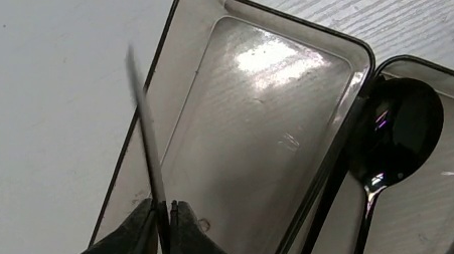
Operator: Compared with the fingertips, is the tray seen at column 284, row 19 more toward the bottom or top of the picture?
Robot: Top
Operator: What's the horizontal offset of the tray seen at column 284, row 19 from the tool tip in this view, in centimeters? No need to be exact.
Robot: 6 cm right
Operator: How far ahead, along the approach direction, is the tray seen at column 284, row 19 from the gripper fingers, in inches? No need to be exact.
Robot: Roughly 4 in
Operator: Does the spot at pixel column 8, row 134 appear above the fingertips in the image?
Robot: Yes
